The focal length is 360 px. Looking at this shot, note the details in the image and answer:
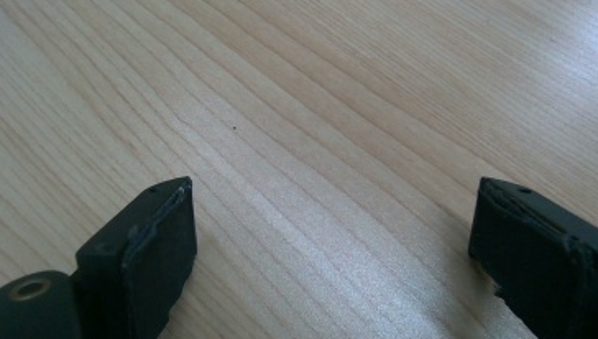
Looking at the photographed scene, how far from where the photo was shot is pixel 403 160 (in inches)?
4.60

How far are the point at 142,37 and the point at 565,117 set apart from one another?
0.539 feet

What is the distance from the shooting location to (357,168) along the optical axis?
0.12m

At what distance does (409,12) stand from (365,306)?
12.3 centimetres

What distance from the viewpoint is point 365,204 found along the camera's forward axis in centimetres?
10.9

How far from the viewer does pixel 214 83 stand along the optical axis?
0.441 feet

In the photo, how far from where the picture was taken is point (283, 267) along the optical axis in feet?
0.33

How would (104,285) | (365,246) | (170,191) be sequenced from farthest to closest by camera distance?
1. (365,246)
2. (170,191)
3. (104,285)

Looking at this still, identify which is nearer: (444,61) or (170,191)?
(170,191)

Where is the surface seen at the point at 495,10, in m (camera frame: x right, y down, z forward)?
(0.084, -0.068, 0.153)

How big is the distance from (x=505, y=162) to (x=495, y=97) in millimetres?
27

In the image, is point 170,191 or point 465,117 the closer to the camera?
point 170,191

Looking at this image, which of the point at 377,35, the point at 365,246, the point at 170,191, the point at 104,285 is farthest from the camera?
the point at 377,35

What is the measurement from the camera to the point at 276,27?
15.0 centimetres

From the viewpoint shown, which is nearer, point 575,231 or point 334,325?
point 575,231

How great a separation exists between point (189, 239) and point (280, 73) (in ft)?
0.25

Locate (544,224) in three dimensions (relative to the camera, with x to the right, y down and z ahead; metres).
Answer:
(0.046, 0.010, 0.066)

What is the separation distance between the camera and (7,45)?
14.6 centimetres

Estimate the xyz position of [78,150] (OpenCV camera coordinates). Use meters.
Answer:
(-0.074, -0.006, 0.120)

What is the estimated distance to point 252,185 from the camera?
0.11 m

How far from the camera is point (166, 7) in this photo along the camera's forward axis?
15.7 centimetres

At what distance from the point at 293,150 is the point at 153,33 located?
8.2 centimetres

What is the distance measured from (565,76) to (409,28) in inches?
2.42
